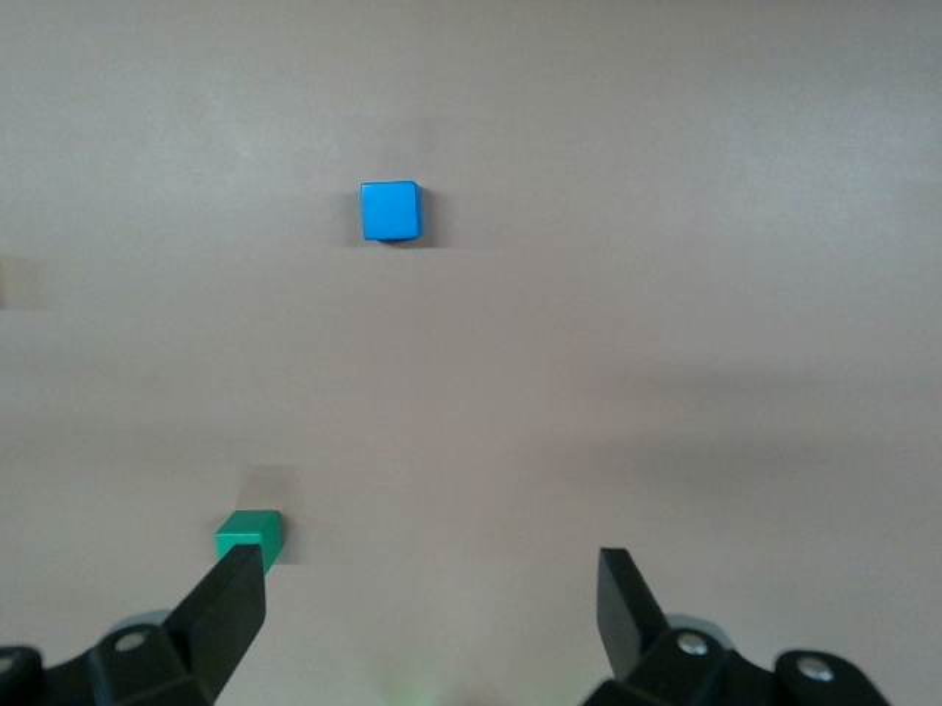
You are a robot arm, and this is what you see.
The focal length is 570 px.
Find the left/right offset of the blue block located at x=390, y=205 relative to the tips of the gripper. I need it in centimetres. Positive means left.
+6.0
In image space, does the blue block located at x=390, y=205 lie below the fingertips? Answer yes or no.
No
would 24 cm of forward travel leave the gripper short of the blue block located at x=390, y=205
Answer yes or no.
Yes
